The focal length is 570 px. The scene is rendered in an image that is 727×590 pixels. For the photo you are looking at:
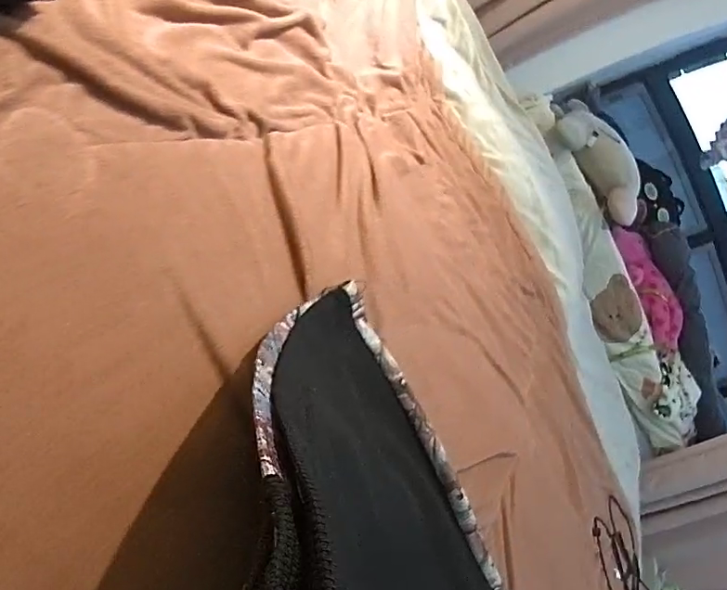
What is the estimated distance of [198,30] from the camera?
395mm

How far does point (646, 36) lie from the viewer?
1.351 m

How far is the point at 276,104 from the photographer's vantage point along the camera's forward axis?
0.449m

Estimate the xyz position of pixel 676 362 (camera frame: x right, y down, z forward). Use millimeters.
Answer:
(999, 148, 1620)

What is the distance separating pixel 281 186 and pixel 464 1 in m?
1.071

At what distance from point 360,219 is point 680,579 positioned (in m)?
1.870

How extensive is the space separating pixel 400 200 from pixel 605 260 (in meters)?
1.176

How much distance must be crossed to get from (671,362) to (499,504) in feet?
4.624

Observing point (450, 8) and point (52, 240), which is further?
point (450, 8)

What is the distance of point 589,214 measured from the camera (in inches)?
60.17

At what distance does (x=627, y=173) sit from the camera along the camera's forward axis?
150.2 centimetres

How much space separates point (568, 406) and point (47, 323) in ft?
2.664

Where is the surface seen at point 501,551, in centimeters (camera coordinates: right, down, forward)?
(12.9, 21.9, 45.9)

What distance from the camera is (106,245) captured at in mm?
236

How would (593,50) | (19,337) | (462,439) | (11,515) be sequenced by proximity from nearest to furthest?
(11,515), (19,337), (462,439), (593,50)

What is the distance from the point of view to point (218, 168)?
0.343 meters

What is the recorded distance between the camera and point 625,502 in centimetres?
102.8

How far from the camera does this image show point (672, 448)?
1.619m

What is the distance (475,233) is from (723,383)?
6.865 ft

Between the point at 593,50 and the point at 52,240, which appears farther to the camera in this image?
the point at 593,50

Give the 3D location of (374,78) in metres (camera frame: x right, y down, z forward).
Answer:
(0.020, -0.267, 0.662)

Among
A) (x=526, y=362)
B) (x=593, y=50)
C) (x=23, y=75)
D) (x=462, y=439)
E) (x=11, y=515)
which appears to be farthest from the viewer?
(x=593, y=50)

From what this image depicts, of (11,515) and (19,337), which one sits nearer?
(11,515)
